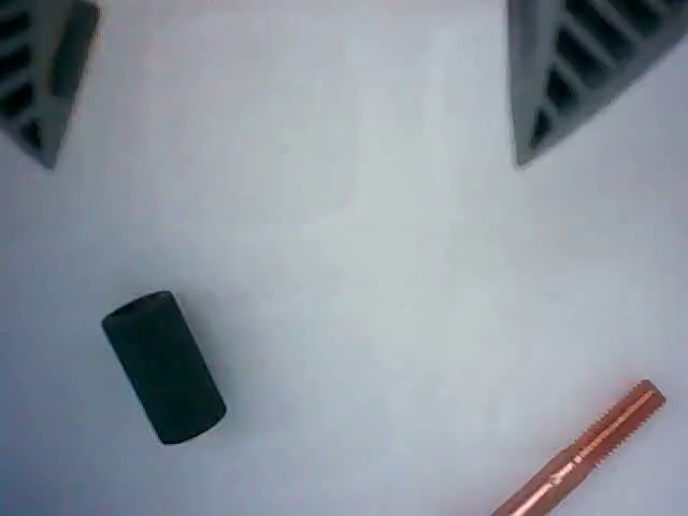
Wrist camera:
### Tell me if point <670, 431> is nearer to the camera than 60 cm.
yes

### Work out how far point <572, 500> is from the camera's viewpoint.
22 cm

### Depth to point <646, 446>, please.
22 cm

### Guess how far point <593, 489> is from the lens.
22 cm

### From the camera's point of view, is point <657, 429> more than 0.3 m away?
no

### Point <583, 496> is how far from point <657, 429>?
5 cm

